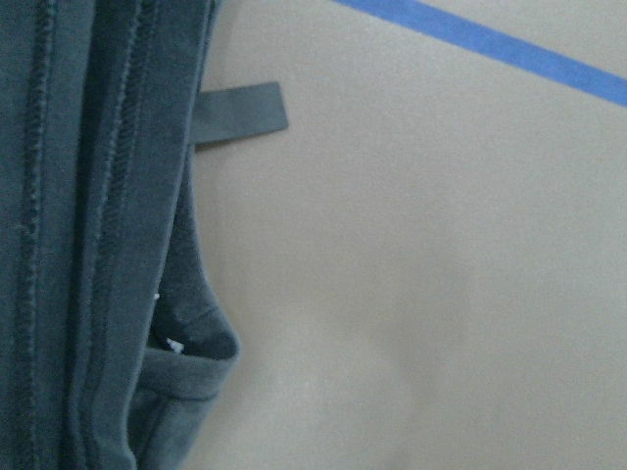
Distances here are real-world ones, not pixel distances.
What is the Euclidean distance between the point at x=4, y=448 and the point at x=537, y=388?
7.6 inches.

Please determine how far apart the point at x=328, y=422 and the point at x=4, y=97 are.
6.0 inches.

What's the distance from my viewpoint to the point at x=4, y=448?
5.7 inches.

In this picture, how far from the camera is the point at x=328, y=422?
6.7 inches.

Along the viewing direction, how far away is the point at x=63, y=190?
5.4 inches.

please estimate depth for the point at x=401, y=356
6.8 inches.

How far is the point at x=556, y=292 away from the point at x=401, y=356?
2.7 inches.

Which has the lower depth value, the point at x=4, y=97 or the point at x=537, y=388?
The point at x=4, y=97.

